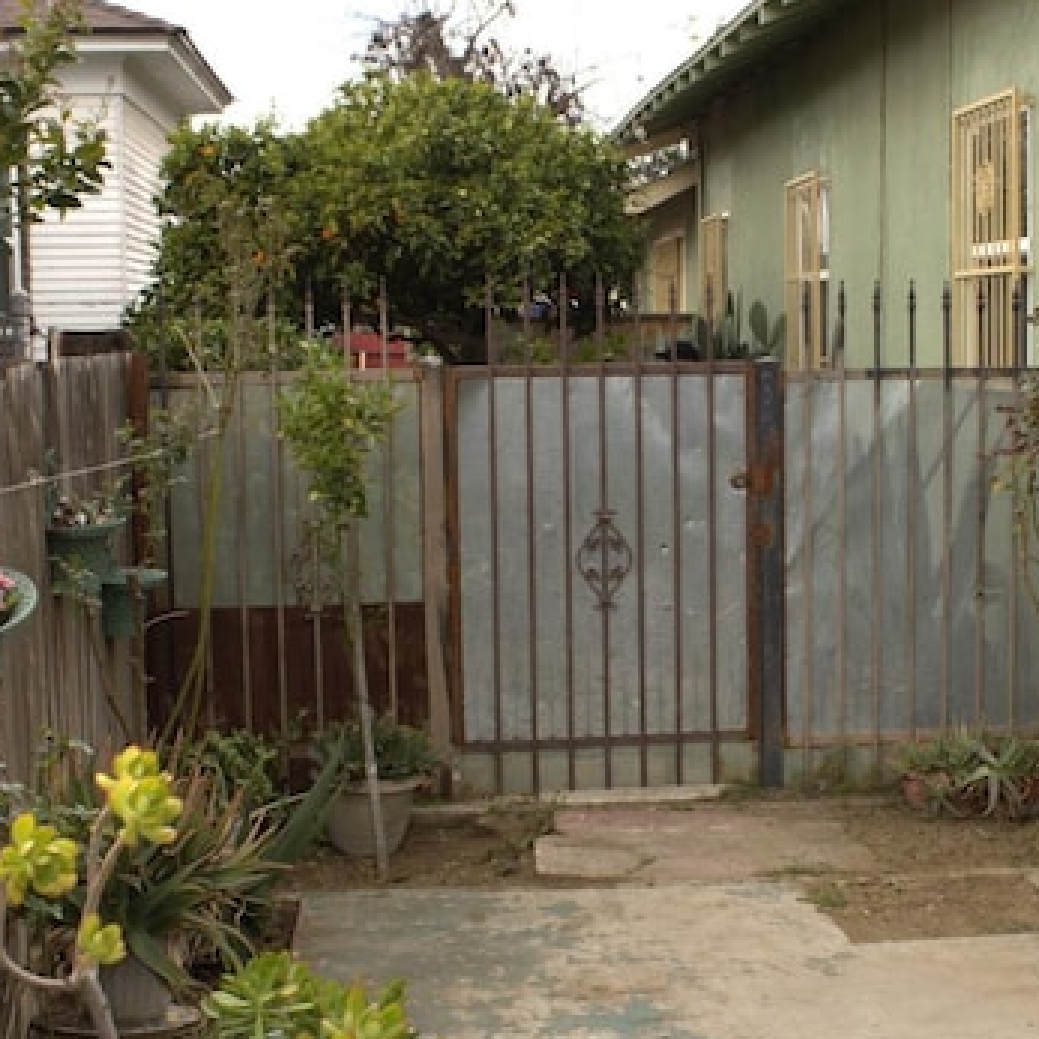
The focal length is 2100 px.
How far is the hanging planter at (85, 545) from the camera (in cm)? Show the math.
Endpoints: (46, 549), (119, 549)
Real span ≈ 21.3 cm
Span in pixels = 119 - 46 = 73 px
Depth = focal length × real span / span in pixels = 2100 × 21.3 / 73 = 612.7 cm
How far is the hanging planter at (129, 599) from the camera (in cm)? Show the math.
Endpoints: (146, 566), (107, 639)
Real span ≈ 27.2 cm
Span in pixels = √((146 - 107)² + (639 - 566)²) = 83 px
Depth = focal length × real span / span in pixels = 2100 × 27.2 / 83 = 688.2 cm
